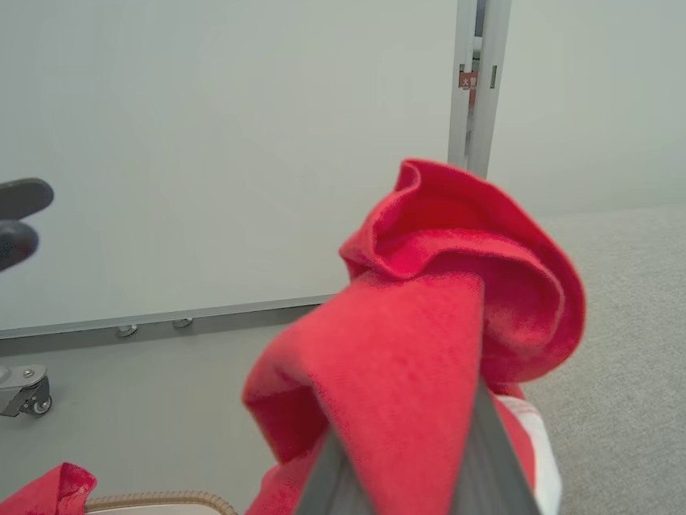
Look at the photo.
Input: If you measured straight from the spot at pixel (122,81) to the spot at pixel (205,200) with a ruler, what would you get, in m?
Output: About 0.199 m.
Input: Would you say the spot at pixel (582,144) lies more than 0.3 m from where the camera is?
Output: Yes.
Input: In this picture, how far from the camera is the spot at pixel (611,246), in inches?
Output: About 14.8 in.
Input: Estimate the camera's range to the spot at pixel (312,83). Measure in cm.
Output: About 60.9 cm.
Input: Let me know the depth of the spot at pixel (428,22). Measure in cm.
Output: About 57.4 cm.
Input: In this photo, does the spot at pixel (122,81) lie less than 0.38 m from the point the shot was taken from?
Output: No.
